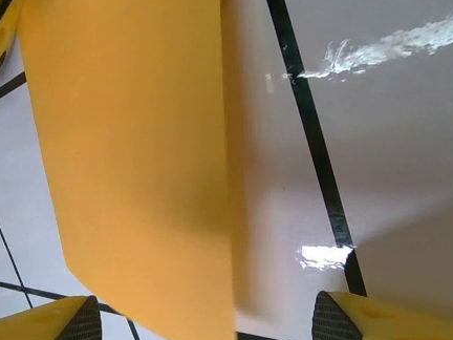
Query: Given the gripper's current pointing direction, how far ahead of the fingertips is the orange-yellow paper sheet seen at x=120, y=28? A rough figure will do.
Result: 51 millimetres
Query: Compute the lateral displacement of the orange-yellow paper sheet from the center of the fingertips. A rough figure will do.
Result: 24 millimetres to the left
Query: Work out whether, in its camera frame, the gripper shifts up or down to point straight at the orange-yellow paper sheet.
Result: up
